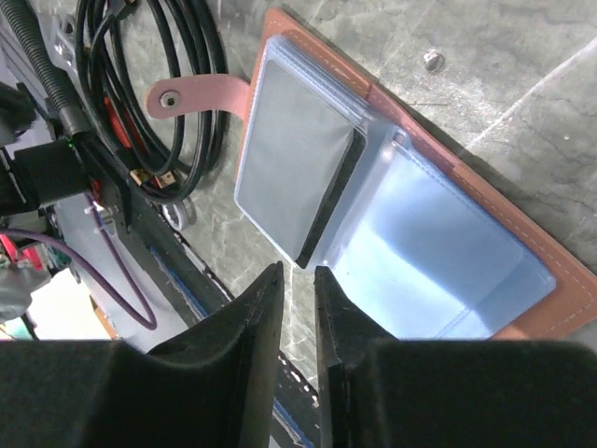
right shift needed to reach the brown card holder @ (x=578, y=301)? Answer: Yes.
